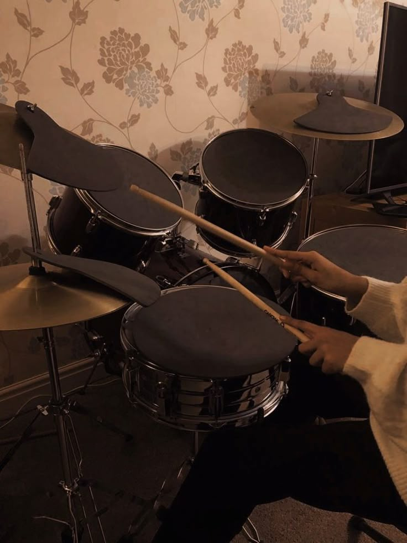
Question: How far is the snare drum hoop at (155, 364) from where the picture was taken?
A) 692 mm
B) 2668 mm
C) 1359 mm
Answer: C) 1359 mm

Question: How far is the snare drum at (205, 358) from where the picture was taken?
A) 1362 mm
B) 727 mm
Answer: A) 1362 mm

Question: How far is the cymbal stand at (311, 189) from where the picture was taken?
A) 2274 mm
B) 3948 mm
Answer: A) 2274 mm

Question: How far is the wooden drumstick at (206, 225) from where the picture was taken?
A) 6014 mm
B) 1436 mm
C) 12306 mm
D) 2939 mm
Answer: B) 1436 mm

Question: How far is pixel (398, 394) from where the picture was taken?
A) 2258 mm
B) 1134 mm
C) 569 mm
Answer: B) 1134 mm

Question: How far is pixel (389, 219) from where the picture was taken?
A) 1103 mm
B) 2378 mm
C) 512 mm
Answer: B) 2378 mm

